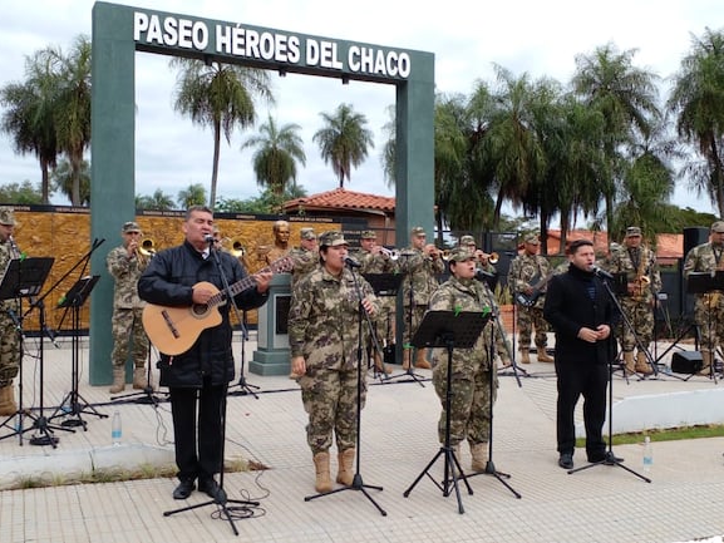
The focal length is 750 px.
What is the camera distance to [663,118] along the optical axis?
33.9 metres

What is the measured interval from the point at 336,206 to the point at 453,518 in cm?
2501

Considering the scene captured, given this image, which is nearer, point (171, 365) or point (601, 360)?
point (171, 365)

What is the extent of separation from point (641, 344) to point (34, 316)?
1195cm

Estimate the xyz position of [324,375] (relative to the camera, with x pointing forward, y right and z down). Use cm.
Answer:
(604, -30, 84)

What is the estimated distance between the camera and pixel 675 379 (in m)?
11.7

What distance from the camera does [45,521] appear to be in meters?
5.39

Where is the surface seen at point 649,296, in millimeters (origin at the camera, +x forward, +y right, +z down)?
(12153, 4634, 405)

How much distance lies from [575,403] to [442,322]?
7.35 ft

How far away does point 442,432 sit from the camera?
663cm

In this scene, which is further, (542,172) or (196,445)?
(542,172)

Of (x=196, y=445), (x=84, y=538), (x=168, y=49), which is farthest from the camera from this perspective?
(x=168, y=49)

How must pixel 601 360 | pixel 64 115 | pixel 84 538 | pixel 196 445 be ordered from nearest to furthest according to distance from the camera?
pixel 84 538, pixel 196 445, pixel 601 360, pixel 64 115

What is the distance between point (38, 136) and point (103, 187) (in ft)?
76.9

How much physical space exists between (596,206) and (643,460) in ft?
89.1

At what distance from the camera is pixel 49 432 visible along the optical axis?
7.30 metres

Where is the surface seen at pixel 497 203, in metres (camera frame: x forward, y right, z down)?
(33.44, 6.03, -3.01)

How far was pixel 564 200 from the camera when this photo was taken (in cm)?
3228

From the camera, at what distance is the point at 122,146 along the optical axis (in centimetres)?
1040

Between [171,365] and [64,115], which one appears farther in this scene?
[64,115]

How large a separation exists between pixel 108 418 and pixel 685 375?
877 centimetres

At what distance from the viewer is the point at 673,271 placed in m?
20.6

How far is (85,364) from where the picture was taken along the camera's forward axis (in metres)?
12.8
